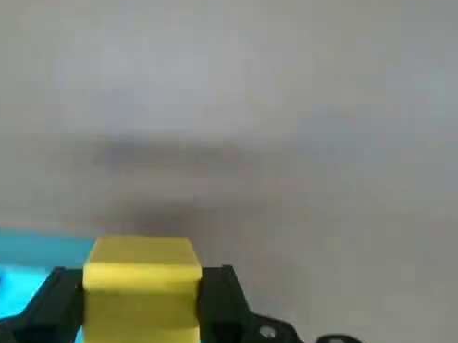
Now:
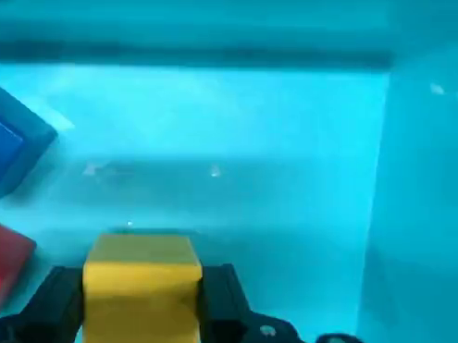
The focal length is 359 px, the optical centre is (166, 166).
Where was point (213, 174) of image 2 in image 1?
hidden
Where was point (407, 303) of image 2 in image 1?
out of view
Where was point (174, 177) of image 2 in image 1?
hidden
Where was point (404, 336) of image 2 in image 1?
out of view
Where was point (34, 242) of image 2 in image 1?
out of view
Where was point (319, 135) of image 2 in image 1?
hidden
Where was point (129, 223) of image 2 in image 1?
hidden
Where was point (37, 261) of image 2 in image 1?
out of view
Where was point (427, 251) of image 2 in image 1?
out of view
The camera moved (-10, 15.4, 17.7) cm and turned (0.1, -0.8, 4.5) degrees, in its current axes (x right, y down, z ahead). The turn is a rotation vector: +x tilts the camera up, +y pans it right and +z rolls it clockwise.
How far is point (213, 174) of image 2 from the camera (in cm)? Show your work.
Same point in image 1: hidden, so can't triangulate
Depth ≈ 21.6 cm
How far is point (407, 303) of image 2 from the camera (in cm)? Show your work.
Same point in image 1: out of view, so can't triangulate
Depth ≈ 18.9 cm
